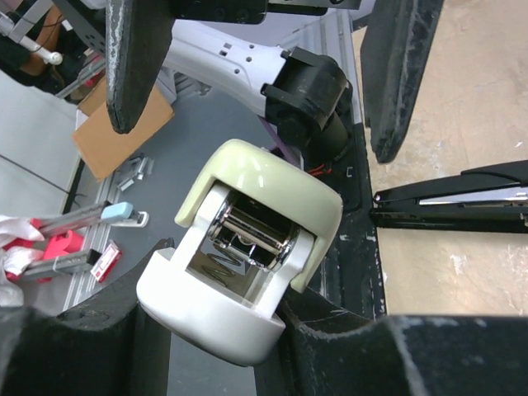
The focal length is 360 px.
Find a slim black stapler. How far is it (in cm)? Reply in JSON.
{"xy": [486, 200], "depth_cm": 32.6}
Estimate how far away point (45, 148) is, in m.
2.752
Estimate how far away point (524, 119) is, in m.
0.360
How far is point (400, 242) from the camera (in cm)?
37.9
